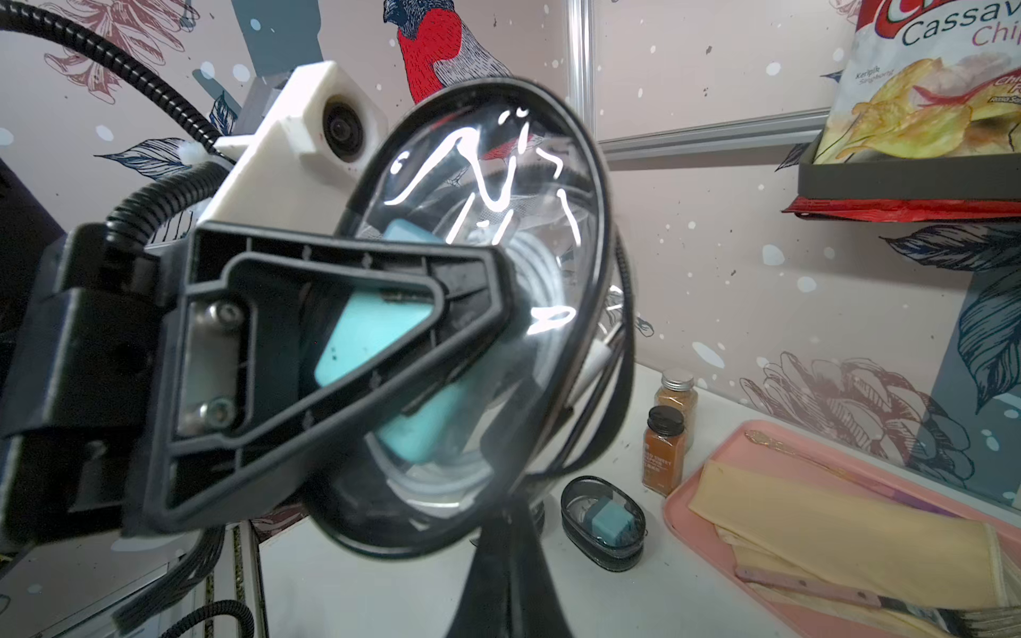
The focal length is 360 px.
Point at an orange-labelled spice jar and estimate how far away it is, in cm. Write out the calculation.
Location: (664, 435)
Edges: (659, 493), (668, 406)
Apparent size = sqrt((668 - 659)**2 + (493 - 406)**2) = 87 px
True size ~ 11.1 cm
Depth = focal length * true size / apparent size = 360 * 11.1 / 87 = 45.9 cm
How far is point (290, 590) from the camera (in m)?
0.426
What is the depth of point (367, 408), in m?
0.072
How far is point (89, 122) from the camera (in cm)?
35.7
